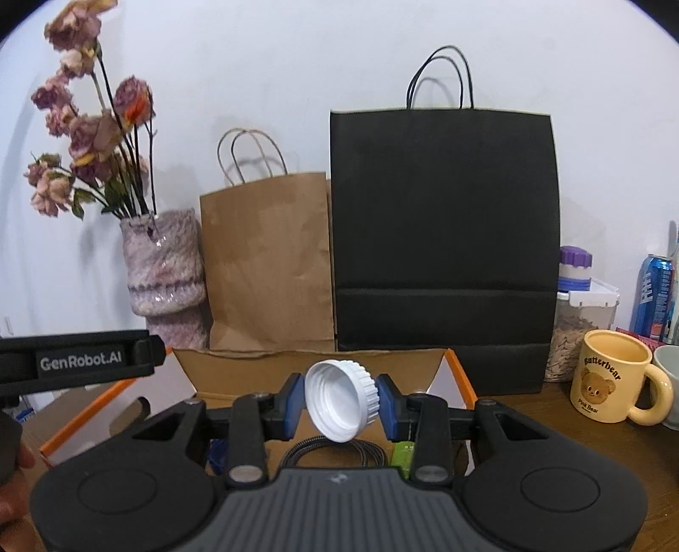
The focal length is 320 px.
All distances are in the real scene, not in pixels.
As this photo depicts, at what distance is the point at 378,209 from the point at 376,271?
0.067 m

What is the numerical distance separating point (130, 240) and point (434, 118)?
423 mm

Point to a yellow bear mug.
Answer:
[611,382]

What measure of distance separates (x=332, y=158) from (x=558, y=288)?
297 millimetres

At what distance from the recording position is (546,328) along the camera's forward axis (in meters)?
0.303

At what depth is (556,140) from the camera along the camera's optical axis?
33.2 centimetres

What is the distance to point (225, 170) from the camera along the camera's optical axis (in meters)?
0.444

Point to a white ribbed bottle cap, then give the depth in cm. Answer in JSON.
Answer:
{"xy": [342, 399], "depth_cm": 14.1}

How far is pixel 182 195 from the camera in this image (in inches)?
18.50

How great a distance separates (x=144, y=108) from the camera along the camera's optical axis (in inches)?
8.90

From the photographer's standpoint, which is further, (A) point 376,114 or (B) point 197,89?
(B) point 197,89

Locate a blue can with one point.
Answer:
(652, 293)

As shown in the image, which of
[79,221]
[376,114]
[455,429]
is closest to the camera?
[455,429]

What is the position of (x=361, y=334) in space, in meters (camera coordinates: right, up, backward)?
(0.022, -0.031, -0.352)

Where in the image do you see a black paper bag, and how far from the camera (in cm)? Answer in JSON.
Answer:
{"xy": [444, 225], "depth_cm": 30.5}

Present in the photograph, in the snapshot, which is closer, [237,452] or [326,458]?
[237,452]

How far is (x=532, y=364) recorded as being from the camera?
0.317 m

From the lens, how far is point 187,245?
415 millimetres

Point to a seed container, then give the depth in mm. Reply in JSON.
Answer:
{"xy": [582, 323], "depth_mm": 301}

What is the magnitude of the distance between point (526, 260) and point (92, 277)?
0.842 metres

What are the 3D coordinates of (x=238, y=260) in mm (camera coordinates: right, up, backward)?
(-142, 65, -417)

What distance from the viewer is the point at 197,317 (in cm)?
46.1
